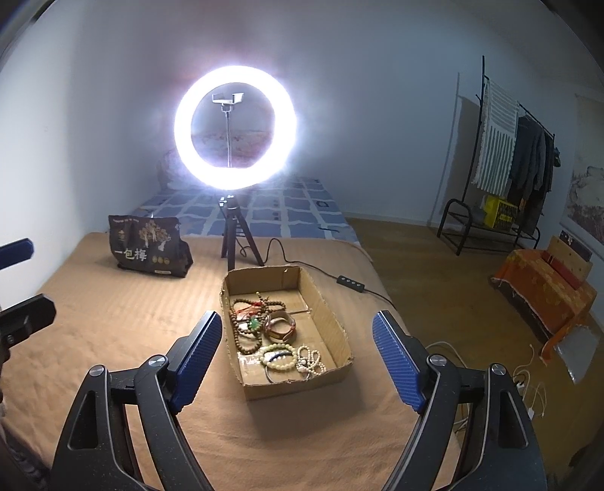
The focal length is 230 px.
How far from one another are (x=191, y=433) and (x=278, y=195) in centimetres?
110.2

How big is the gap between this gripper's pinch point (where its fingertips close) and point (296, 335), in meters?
0.29

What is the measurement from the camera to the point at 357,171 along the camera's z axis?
1681 millimetres

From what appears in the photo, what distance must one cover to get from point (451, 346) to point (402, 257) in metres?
0.73

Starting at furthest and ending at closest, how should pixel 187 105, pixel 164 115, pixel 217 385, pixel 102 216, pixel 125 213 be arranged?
1. pixel 164 115
2. pixel 125 213
3. pixel 102 216
4. pixel 187 105
5. pixel 217 385

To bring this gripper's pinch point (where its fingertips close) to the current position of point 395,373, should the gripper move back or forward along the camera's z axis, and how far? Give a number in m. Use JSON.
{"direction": "back", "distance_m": 0.045}

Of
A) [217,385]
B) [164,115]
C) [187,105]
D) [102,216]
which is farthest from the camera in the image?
[164,115]

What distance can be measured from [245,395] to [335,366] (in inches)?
6.03

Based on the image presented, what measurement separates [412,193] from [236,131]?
179.6 centimetres

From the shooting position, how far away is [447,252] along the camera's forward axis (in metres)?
1.52

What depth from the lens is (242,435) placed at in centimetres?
23.2

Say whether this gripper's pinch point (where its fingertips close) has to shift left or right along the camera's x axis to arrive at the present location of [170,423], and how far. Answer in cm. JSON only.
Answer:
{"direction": "left", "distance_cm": 3.8}

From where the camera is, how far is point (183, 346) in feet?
0.27

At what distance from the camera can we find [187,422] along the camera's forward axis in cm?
23.1

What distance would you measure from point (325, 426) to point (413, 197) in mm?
1964

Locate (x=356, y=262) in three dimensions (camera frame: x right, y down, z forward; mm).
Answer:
(169, 32, 654)

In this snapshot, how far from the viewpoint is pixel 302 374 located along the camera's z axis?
32.4cm

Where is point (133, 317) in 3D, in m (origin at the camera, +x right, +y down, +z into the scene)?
(-0.336, 0.134, 0.373)

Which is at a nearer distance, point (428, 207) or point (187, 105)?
point (187, 105)

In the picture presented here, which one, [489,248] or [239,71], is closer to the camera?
[239,71]

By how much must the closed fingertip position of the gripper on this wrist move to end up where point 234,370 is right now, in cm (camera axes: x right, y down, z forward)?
(-8.3, 11.8, 13.6)

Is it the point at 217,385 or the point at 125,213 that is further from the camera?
the point at 125,213

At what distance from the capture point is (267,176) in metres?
0.44

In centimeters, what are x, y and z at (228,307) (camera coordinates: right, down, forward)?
(-13.1, 10.8, 42.1)

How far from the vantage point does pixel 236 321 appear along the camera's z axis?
1.300ft

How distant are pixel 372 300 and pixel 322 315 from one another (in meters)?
0.17

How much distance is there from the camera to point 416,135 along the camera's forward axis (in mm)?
1535
